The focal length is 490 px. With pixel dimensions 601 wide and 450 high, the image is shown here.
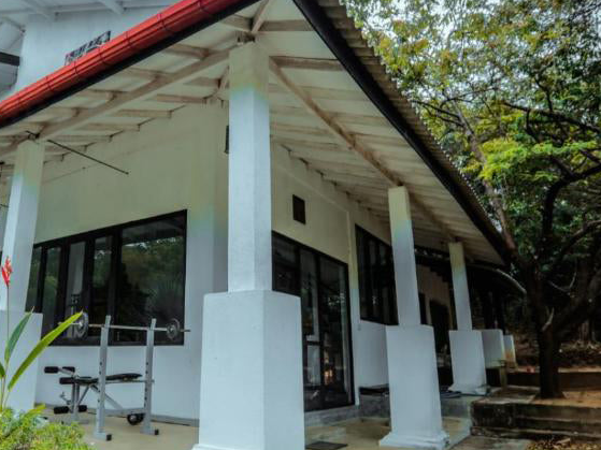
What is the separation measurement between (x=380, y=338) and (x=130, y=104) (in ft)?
20.7

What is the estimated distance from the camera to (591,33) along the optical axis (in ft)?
26.9

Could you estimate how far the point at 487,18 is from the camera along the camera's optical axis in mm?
9623

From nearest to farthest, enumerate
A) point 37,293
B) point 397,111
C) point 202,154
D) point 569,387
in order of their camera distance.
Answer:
1. point 397,111
2. point 202,154
3. point 37,293
4. point 569,387

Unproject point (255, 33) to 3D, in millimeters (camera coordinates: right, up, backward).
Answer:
(-349, 1393, -3533)

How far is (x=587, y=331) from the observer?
15.4 meters

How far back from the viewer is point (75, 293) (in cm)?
661

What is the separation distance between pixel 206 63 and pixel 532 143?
5888 millimetres

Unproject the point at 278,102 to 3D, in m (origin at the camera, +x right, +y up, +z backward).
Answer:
(-0.26, 1.28, -5.12)

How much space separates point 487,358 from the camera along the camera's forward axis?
12205mm

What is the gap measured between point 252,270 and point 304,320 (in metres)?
3.78

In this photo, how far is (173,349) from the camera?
565 centimetres

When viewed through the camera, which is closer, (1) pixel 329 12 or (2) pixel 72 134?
(1) pixel 329 12

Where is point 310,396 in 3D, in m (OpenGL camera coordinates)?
(0.08, -2.27, -6.54)

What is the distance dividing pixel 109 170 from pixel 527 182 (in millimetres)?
10808

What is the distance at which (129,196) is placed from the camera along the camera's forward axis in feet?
20.9

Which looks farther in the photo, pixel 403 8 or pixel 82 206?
pixel 403 8

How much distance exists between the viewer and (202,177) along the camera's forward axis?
227 inches

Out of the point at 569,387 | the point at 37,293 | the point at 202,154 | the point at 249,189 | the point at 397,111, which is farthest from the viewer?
the point at 569,387

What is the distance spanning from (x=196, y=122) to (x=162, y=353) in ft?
9.49

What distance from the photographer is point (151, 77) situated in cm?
417

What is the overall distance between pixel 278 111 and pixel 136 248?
2631mm

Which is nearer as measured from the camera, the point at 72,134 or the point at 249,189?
the point at 249,189
